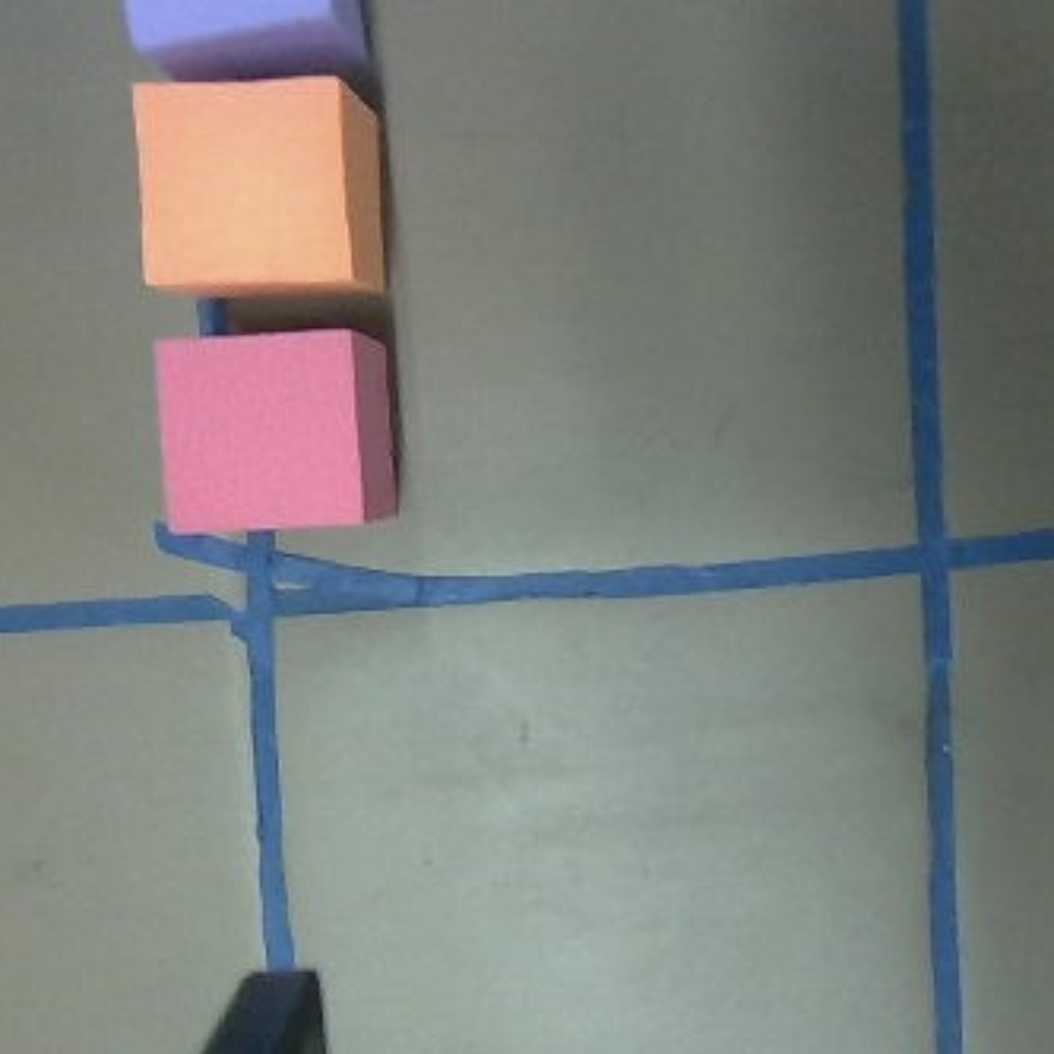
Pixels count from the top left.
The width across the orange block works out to 7 centimeters.
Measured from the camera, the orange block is 42 centimeters away.
